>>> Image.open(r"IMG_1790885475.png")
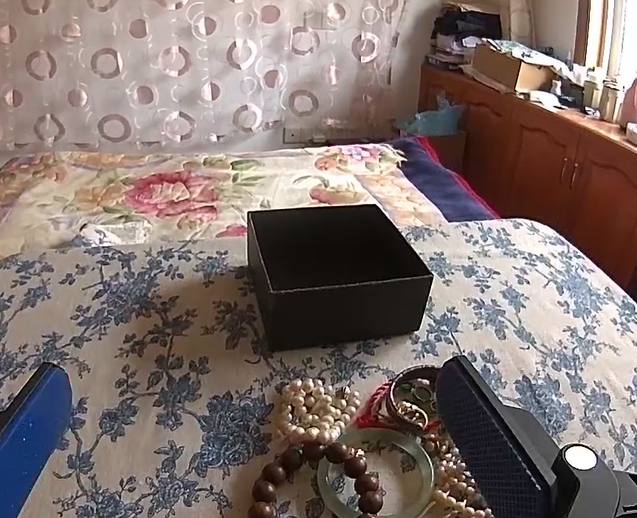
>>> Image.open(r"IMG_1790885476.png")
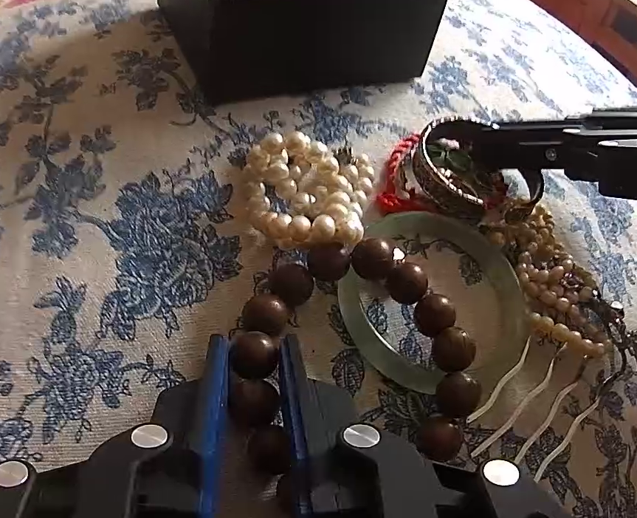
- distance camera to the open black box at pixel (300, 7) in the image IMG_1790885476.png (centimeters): 17.5
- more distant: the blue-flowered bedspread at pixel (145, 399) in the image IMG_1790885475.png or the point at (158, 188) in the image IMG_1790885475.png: point at (158, 188) in the image IMG_1790885475.png
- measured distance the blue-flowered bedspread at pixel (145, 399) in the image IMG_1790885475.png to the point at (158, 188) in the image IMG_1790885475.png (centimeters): 106.7
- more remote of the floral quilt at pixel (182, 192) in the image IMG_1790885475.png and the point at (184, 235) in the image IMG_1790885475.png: floral quilt at pixel (182, 192) in the image IMG_1790885475.png
